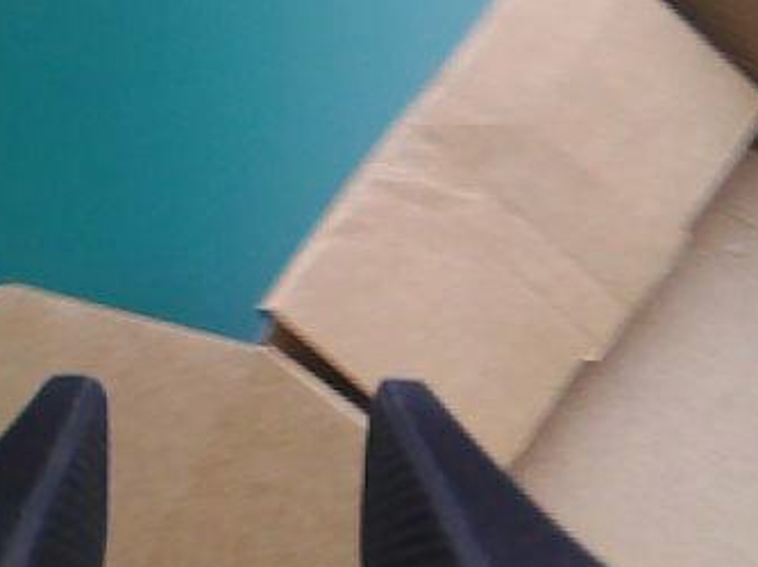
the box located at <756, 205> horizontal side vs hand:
right
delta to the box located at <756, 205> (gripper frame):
204 mm right, 97 mm down, 300 mm forward
